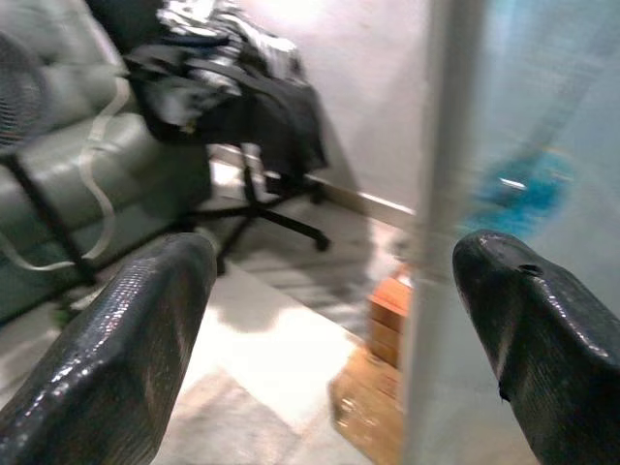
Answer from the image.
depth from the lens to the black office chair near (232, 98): 94.8 centimetres.
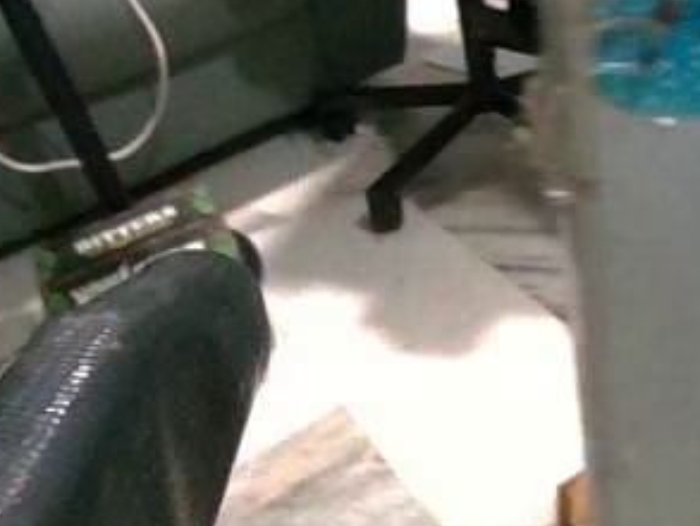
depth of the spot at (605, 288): 34.9 centimetres.
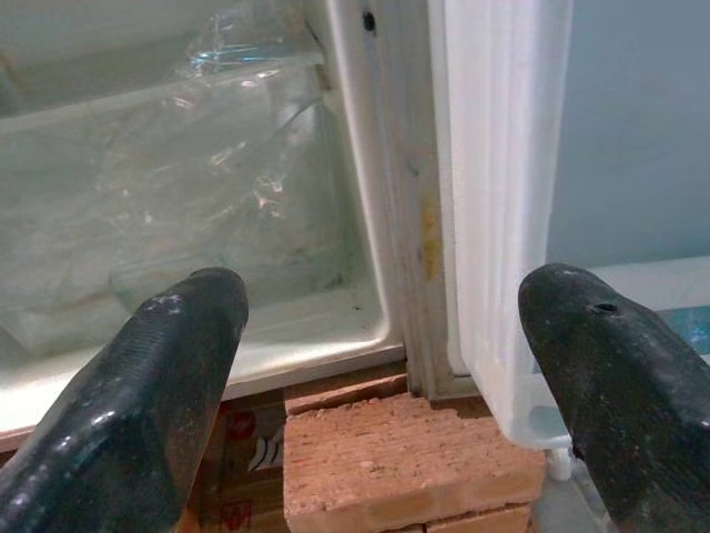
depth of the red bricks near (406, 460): 35.3 centimetres.
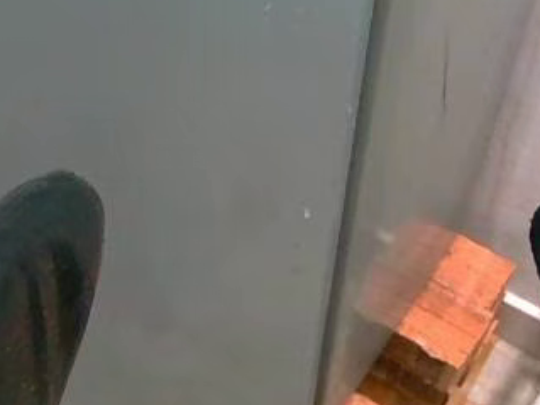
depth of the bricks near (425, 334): 79.0 centimetres.
